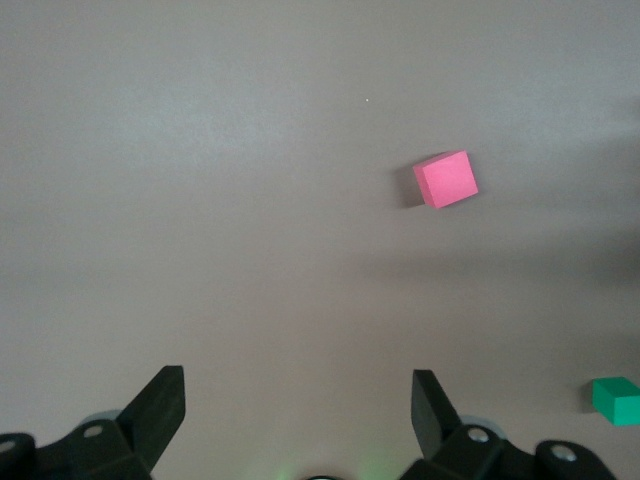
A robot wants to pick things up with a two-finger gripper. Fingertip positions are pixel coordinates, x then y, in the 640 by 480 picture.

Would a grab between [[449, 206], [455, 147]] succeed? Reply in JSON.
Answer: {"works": true}

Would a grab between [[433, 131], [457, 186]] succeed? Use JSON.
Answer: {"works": false, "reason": "finger_hits_object"}

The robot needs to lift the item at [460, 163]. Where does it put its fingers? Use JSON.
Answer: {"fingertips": [[428, 150], [461, 205]]}

